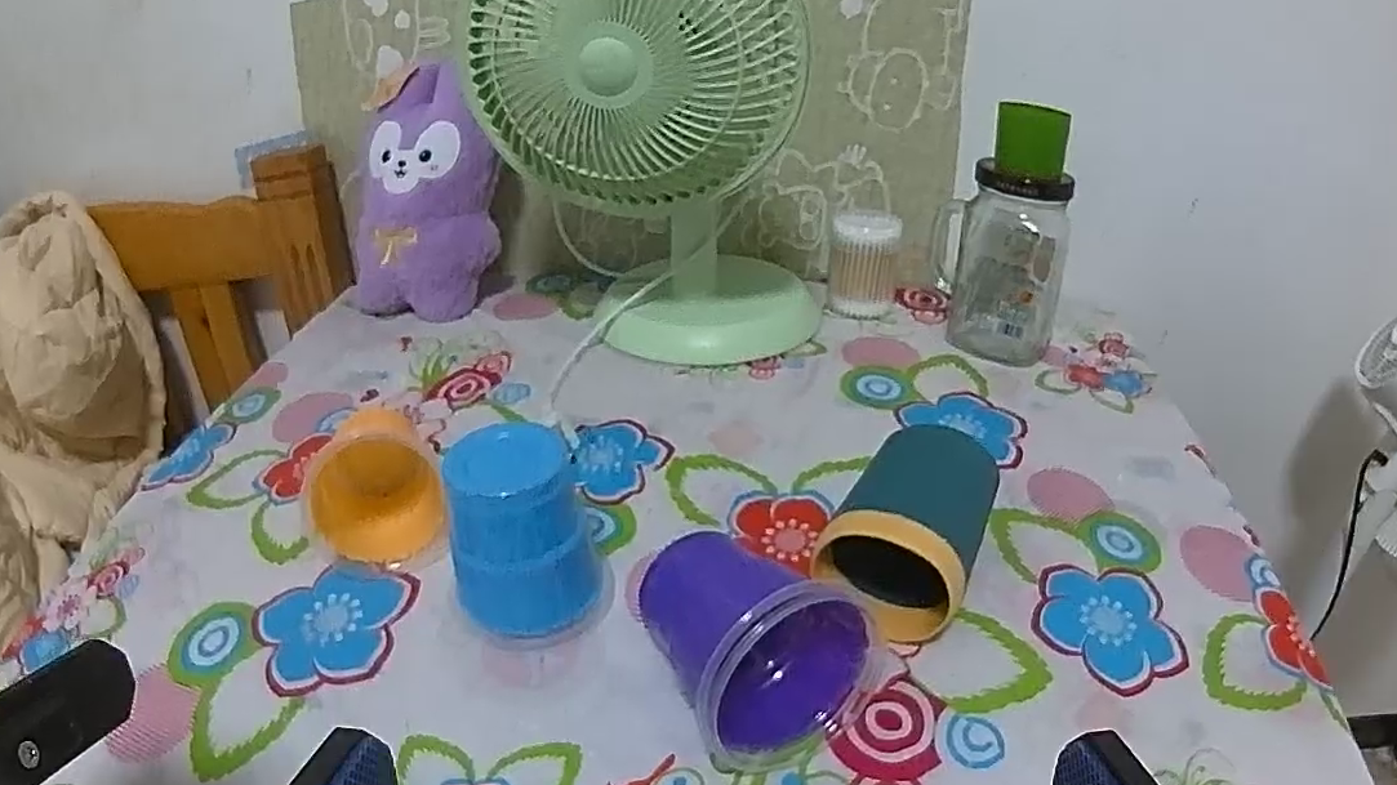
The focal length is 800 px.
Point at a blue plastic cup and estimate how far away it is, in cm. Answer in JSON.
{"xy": [524, 556], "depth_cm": 31.3}
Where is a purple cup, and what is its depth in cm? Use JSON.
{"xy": [790, 678], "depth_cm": 31.0}
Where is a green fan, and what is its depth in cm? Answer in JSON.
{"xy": [632, 21], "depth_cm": 37.4}
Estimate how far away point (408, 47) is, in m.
0.569
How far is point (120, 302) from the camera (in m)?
0.662
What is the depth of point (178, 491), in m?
0.427
